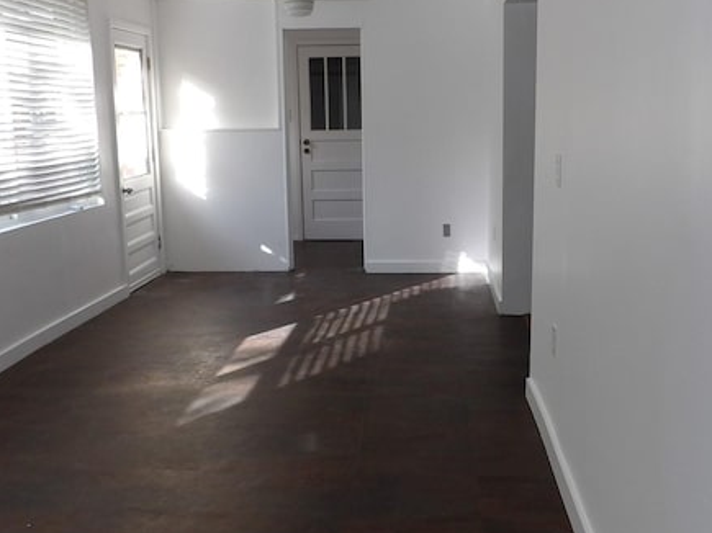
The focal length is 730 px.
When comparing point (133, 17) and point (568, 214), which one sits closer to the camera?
point (568, 214)

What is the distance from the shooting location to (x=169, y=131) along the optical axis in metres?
6.44

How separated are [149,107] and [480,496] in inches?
186

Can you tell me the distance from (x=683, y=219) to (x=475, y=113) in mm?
4906

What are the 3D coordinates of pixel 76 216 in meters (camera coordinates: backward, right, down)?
(-4.99, -1.85, -0.34)

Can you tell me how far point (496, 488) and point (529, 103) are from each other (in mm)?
2851

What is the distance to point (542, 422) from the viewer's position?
3.12 m

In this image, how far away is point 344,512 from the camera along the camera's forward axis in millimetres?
2601

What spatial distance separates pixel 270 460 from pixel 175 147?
409 cm

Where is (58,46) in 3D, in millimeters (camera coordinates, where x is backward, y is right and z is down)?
(-4732, -1886, -1402)

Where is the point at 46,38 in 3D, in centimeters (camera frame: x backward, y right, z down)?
(-460, -190, -141)

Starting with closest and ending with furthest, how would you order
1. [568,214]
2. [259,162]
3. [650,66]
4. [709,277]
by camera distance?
[709,277] < [650,66] < [568,214] < [259,162]

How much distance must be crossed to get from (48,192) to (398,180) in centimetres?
283

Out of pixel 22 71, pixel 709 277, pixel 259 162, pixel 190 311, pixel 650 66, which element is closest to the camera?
pixel 709 277

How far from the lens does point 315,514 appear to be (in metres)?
2.60

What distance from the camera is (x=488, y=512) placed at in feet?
8.39

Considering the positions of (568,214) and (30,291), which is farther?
(30,291)

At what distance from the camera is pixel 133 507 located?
8.86 ft

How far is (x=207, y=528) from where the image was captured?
2540mm

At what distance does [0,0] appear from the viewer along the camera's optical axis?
4.13 metres

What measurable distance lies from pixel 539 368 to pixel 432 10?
3.75m

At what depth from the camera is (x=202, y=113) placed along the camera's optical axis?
6.43m

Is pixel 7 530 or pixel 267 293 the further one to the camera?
pixel 267 293
